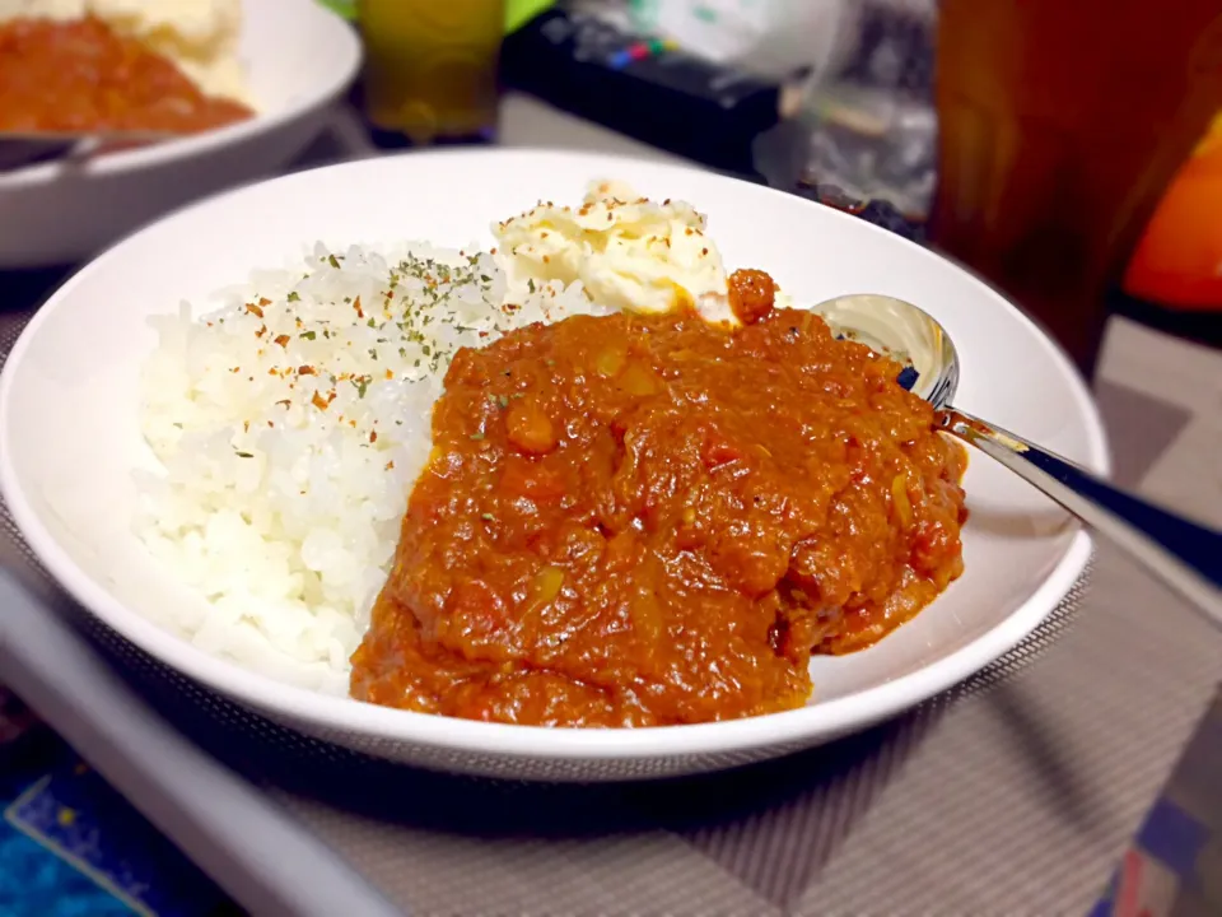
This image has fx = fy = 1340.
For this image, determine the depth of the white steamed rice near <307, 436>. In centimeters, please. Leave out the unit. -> 29.4
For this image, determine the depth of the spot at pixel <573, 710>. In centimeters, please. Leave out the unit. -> 24.2
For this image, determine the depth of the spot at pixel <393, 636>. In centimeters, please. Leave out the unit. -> 25.5
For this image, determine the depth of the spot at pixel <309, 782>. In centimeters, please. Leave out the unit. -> 25.0
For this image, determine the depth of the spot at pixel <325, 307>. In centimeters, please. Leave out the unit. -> 32.7
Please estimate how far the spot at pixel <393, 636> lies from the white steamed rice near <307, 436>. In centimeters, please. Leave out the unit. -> 6.0
